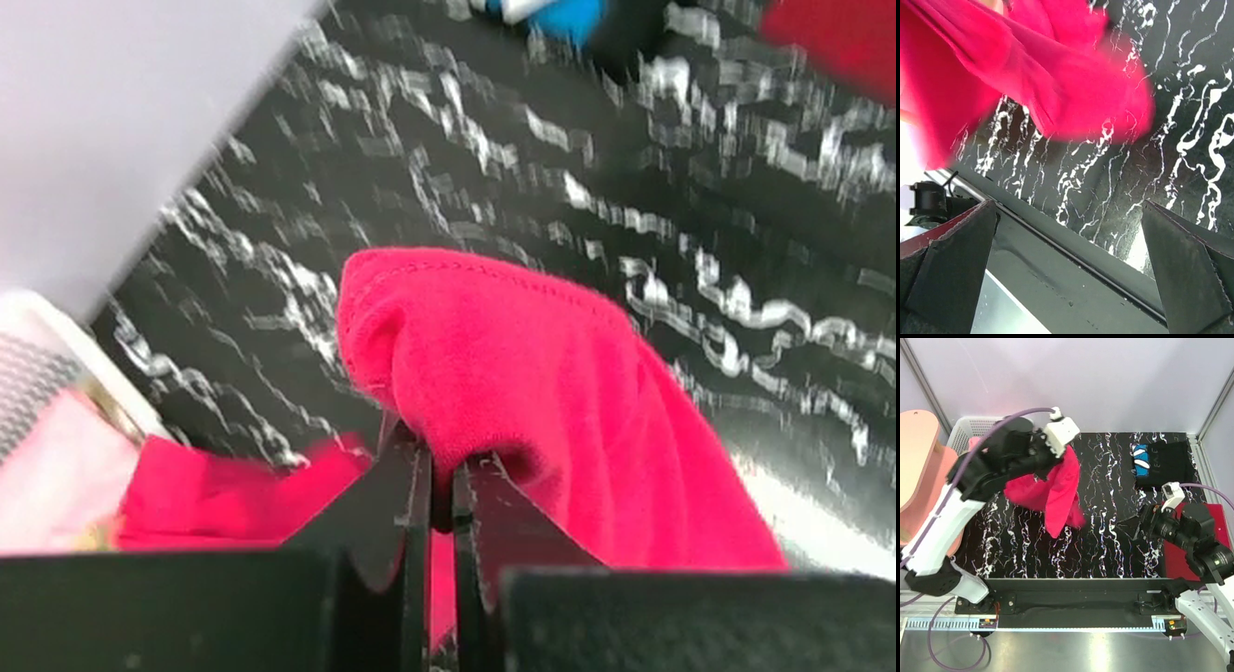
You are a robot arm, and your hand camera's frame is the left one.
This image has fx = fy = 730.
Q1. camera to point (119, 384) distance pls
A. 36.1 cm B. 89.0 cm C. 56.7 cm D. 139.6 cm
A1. C. 56.7 cm

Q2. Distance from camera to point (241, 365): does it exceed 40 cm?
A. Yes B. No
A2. A. Yes

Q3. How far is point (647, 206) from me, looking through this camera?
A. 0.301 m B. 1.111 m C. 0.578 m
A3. C. 0.578 m

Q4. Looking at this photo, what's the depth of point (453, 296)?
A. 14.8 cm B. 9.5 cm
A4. A. 14.8 cm

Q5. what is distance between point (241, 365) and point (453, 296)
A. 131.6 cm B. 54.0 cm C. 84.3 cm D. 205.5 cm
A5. B. 54.0 cm

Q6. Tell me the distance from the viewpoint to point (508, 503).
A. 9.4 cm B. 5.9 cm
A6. A. 9.4 cm

